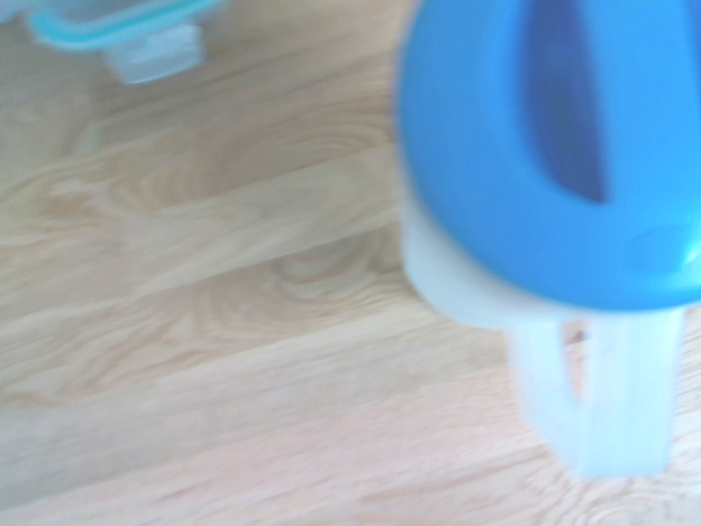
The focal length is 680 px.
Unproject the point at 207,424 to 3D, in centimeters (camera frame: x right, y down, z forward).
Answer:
(-8.6, 9.7, 41.1)

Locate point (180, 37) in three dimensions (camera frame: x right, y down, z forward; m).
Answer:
(-0.095, -0.127, 0.384)

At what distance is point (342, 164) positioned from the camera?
1.403ft

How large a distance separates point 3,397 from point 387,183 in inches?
10.54

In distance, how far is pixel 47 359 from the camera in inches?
16.60

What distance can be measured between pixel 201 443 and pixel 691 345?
294 mm

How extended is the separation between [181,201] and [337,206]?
3.88 inches

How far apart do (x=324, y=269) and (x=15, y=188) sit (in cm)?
20.3

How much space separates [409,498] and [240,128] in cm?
24.8

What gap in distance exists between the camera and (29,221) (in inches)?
17.06

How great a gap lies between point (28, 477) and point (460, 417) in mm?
260

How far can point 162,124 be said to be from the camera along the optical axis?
0.437 metres

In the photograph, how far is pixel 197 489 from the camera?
0.407 meters

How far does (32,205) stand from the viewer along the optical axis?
1.426 ft

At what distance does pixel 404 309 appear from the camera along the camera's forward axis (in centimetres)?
41.3

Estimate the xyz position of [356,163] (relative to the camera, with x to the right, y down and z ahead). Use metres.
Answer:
(0.004, -0.063, 0.427)

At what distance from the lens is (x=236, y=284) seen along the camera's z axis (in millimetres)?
421

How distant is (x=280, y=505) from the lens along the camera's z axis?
40.4 cm
